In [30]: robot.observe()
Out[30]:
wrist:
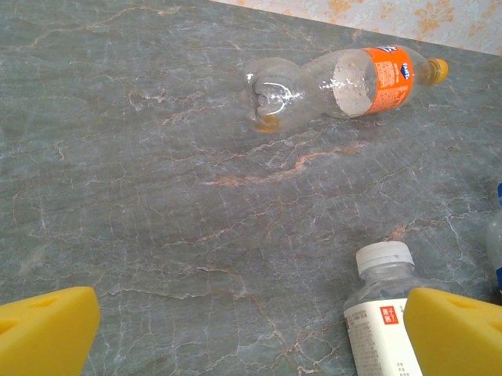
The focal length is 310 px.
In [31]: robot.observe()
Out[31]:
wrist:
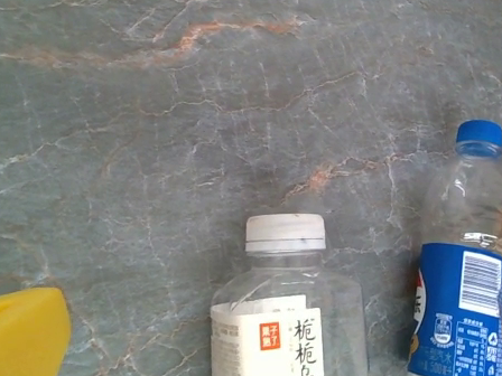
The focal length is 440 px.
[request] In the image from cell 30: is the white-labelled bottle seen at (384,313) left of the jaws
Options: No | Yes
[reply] No
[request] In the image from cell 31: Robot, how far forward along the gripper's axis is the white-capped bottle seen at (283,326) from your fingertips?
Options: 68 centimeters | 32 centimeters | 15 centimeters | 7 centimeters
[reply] 7 centimeters
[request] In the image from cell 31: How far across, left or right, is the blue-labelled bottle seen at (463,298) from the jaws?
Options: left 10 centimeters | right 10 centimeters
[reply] right 10 centimeters
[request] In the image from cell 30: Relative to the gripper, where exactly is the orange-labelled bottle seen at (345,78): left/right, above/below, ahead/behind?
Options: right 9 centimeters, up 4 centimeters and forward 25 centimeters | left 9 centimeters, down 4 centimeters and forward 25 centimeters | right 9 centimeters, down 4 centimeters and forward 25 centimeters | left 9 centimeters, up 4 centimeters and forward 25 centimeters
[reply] right 9 centimeters, up 4 centimeters and forward 25 centimeters
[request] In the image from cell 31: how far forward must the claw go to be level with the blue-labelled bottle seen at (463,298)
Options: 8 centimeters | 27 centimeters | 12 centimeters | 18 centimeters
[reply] 12 centimeters
